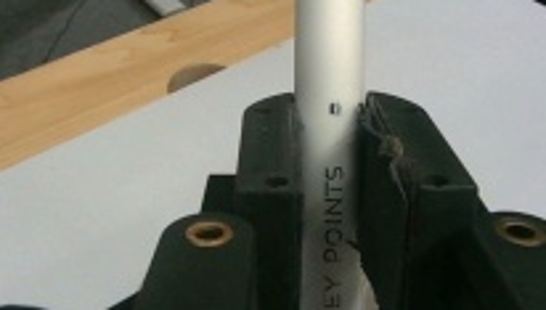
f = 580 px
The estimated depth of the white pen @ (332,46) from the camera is 3.4 inches.
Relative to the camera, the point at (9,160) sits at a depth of 12.7 inches.
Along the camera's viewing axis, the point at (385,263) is 3.2 inches out.
